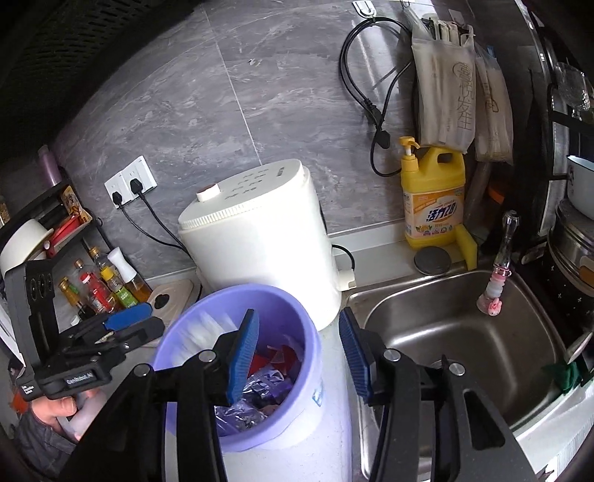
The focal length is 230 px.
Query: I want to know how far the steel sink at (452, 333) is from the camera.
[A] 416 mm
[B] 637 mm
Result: [A] 416 mm
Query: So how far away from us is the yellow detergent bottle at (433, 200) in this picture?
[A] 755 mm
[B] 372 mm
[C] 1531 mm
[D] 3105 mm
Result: [B] 372 mm
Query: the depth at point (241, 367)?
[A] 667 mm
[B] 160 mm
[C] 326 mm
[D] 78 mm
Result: [D] 78 mm
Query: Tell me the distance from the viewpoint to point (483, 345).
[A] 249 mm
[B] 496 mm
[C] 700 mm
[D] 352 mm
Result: [D] 352 mm
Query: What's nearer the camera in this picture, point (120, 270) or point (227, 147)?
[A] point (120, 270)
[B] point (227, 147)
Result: [B] point (227, 147)
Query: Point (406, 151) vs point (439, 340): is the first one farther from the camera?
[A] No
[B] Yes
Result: [A] No
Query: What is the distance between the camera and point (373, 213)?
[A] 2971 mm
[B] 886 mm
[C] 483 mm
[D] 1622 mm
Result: [C] 483 mm
